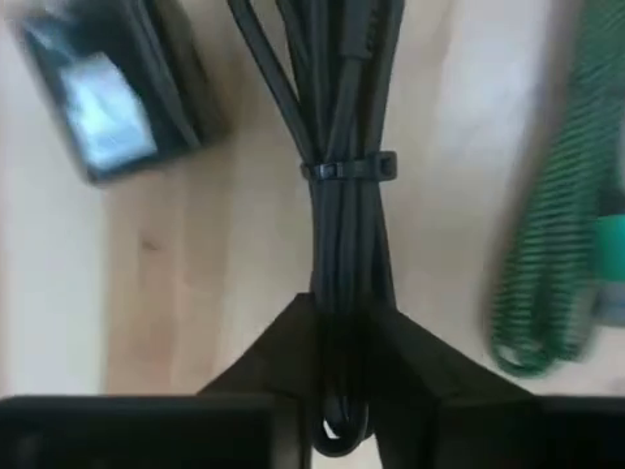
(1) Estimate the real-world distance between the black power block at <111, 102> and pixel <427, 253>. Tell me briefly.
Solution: As the crow flies, the black power block at <111, 102> to pixel <427, 253> is 90 millimeters.
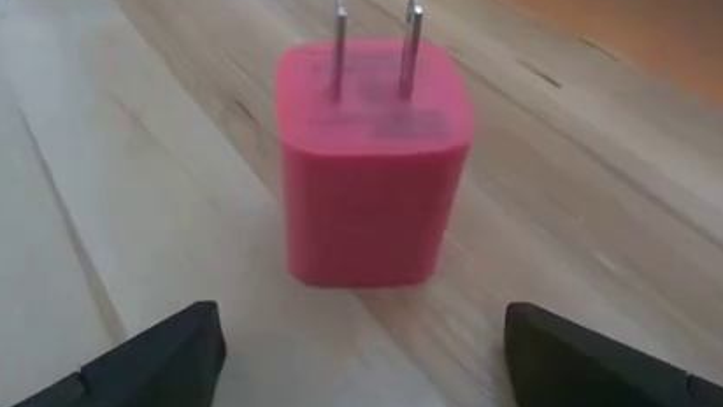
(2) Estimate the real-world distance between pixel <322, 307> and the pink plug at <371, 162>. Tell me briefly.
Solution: As the crow flies, pixel <322, 307> to the pink plug at <371, 162> is 35 millimeters.
